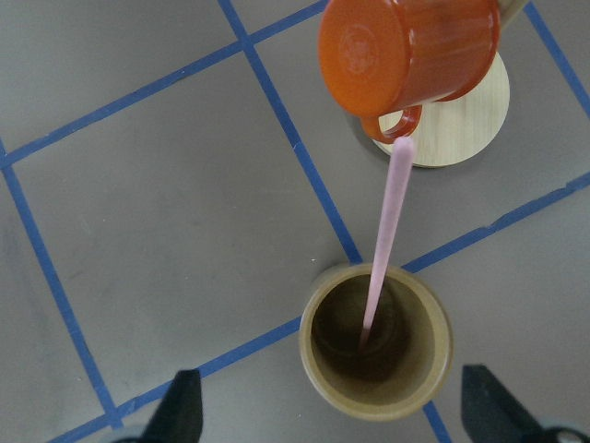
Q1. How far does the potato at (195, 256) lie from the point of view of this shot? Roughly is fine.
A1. This image doesn't seem to have a potato in it.

Q2. Find an orange mug. Give the pixel, then the depth in m.
A2. (407, 45), 0.20 m

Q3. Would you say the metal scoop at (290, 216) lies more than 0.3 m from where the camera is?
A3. I can't spot any metal scoop.

